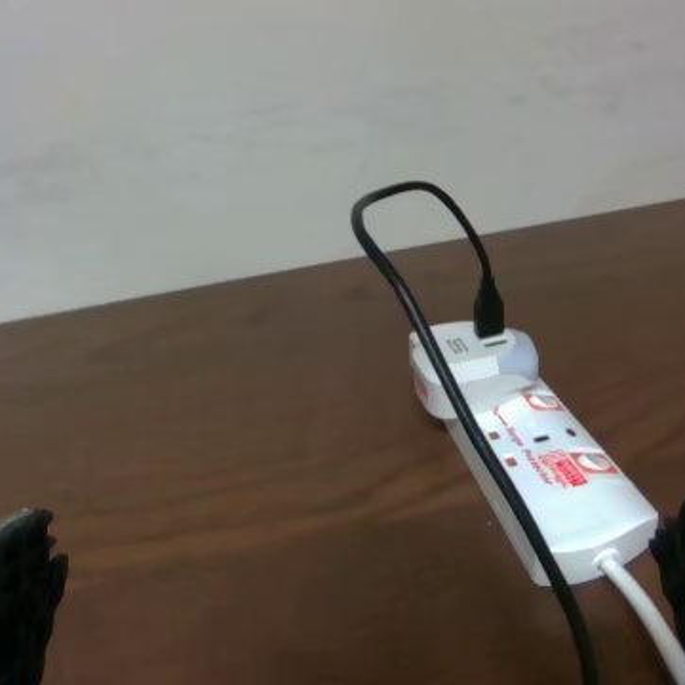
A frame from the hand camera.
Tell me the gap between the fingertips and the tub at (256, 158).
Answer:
I'd need a view that shows the tub, and this one doesn't.
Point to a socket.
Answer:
(539, 457)
